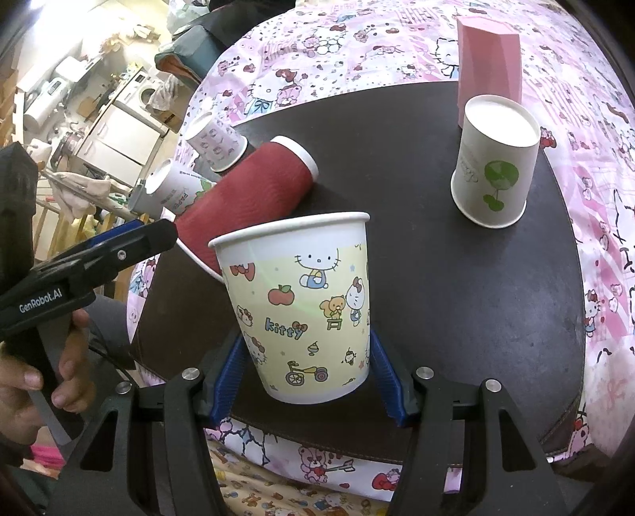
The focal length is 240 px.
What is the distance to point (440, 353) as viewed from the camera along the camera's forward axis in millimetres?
143

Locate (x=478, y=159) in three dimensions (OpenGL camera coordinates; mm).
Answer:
(104, 64, -112)

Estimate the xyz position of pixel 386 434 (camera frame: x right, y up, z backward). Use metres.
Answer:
(0.056, -0.119, -0.134)

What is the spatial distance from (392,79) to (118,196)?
2.487m

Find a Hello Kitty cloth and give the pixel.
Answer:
(357, 48)

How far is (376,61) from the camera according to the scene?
269 mm

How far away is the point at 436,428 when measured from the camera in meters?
0.050

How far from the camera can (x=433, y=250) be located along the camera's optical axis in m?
0.167

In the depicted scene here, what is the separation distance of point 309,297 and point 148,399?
0.233 feet

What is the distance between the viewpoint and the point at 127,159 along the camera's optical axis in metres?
1.841

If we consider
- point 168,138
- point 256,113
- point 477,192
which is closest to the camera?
point 477,192

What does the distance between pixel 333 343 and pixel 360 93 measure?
31.5 cm

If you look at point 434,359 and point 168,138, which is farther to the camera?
point 168,138

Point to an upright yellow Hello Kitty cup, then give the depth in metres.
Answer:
[302, 306], 0.082 metres

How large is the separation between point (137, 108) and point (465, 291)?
305.3 centimetres

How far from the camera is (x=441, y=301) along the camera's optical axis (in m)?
0.154

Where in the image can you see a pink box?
(488,64)

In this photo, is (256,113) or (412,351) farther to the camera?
(256,113)

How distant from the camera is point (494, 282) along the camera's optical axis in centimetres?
13.9

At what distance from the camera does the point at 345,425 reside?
14.8 cm
